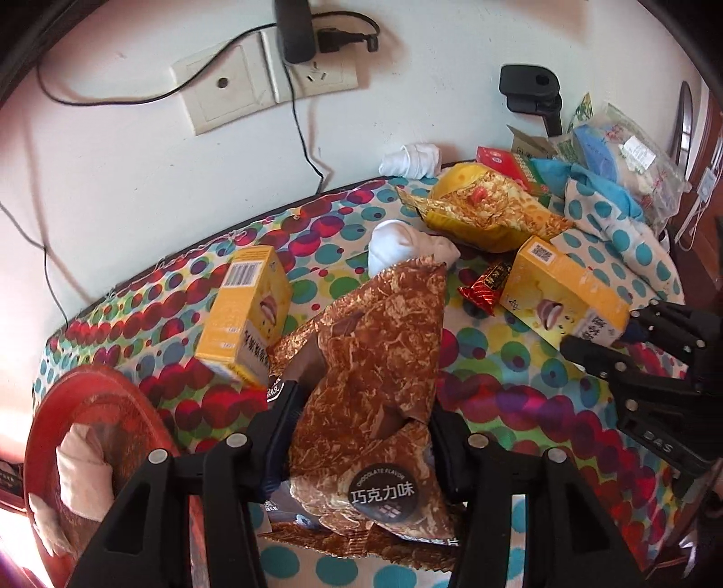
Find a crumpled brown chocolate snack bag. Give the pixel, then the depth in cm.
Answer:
(379,343), 10.0 cm

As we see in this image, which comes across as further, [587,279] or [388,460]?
[587,279]

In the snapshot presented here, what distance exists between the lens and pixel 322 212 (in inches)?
10.95

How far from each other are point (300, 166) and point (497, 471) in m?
0.314

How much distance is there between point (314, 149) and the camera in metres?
0.263

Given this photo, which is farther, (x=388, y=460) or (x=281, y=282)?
(x=281, y=282)

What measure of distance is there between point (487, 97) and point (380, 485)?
1.379 ft

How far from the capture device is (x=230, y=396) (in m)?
0.177

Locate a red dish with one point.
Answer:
(54,407)

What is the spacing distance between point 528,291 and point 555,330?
0.114ft

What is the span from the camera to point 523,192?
0.552 ft

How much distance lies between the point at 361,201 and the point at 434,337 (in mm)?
225

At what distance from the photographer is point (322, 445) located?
8.4 centimetres

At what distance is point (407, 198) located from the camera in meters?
0.210

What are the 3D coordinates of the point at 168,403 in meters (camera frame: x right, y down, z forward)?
(-0.150, 0.073, 0.175)

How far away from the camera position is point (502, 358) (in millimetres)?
172

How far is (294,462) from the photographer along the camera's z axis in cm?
8.3

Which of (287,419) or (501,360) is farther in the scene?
(501,360)

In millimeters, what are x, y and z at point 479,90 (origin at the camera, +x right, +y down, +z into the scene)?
(159, -286, 248)
